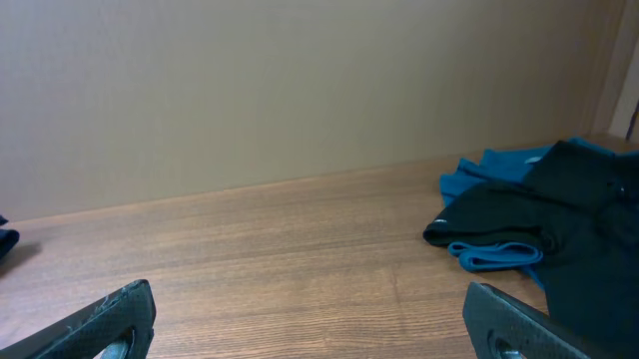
**Question:** What distance is the black shirt seen at <559, 215> from the robot's fingertips? A rough figure will do.
**Answer:** 38 cm

